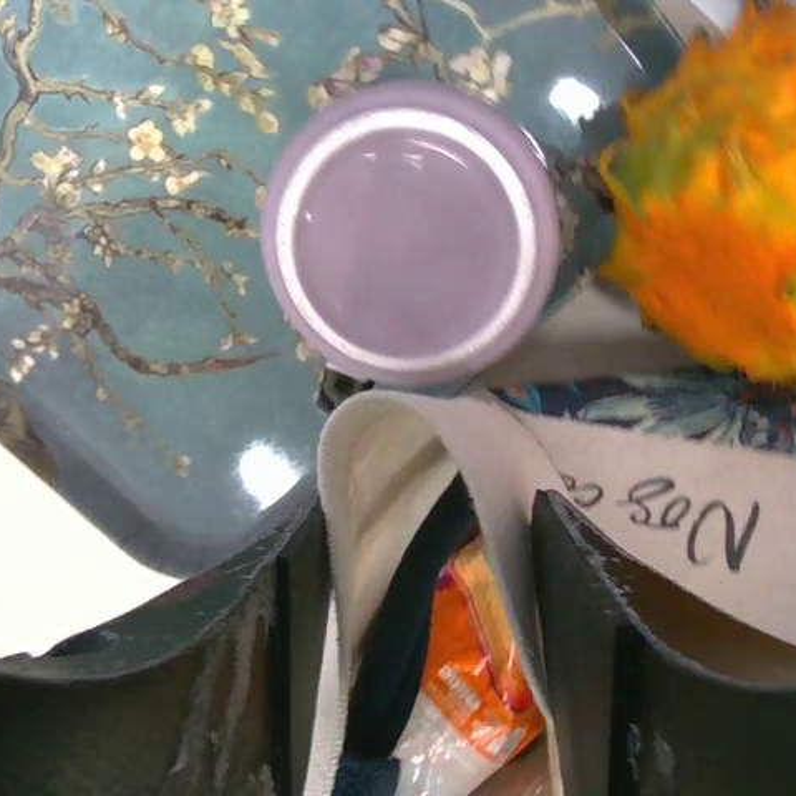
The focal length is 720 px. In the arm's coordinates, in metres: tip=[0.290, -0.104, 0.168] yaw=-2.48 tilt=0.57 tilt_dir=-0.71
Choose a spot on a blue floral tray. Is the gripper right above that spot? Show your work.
Blue floral tray: pixel (17, 148)
Going straight down, the gripper lands at: (470, 396)
Offset right in the picture ≈ -0.187 m
Offset up in the picture ≈ 0.073 m
Picture right, in the arm's axes = (cos(yaw), sin(yaw)) = (cos(-2.48), sin(-2.48)) = (-0.789, -0.614)
Picture up, in the arm's axes = (-sin(yaw), cos(yaw)) = (0.614, -0.789)
Move = offset right · picture right + offset up · picture up = -0.187 · (-0.789, -0.614) + 0.073 · (0.614, -0.789) = (0.192, 0.057) m
New position = tip + move = (0.290, -0.104) + (0.192, 0.057) = (0.482, -0.047) m
Distance to move = √(0.192² + 0.057²) = 0.200 m
Lined up (within 0.02 m)? 0.200 ≥ 0.02, so no
